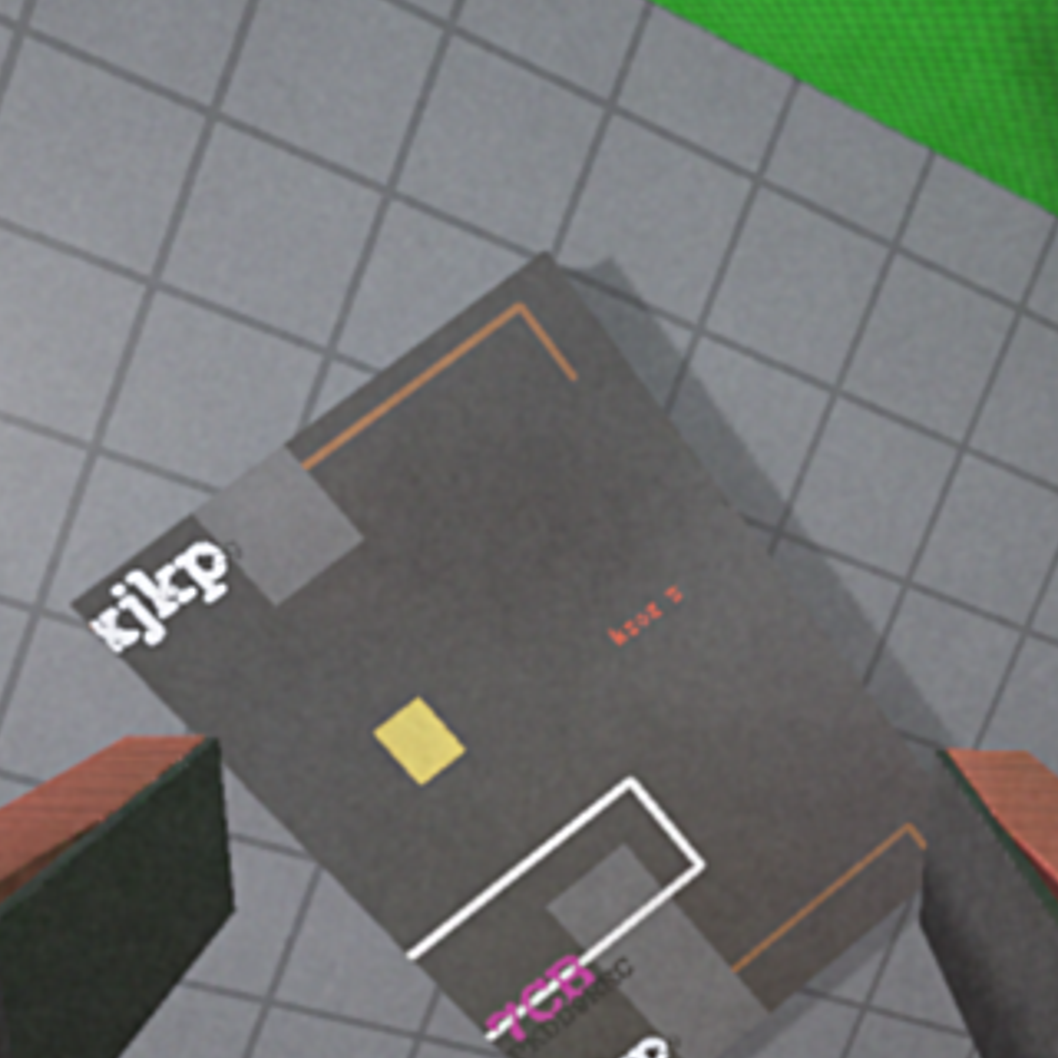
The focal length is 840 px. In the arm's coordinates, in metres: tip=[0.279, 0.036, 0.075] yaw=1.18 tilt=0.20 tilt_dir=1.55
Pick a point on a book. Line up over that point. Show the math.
Book: pixel (537, 702)
Spot straight below the gripper: (542, 625)
Error right in the image ≈ -0.001 m
Error up in the image ≈ -0.020 m
Image right, in the arm's axes = (cos(yaw), sin(yaw)) = (cos(1.18), sin(1.18)) = (0.381, 0.925)
Image up, in the arm's axes = (-sin(yaw), cos(yaw)) = (-0.925, 0.381)
Move = error right * image right + error up * image up = -0.001 * (0.381, 0.925) + (-0.020) * (-0.925, 0.381) = (0.018, -0.009) m
Goal = tip + move = (0.279, 0.036) + (0.018, -0.009) = (0.297, 0.027) m
Length of the move = sqrt(0.018^2 + (-0.009)^2) = 0.02012 m
Lined up to begin with (within 0.02 m)? 0.02012 >= 0.02, so no
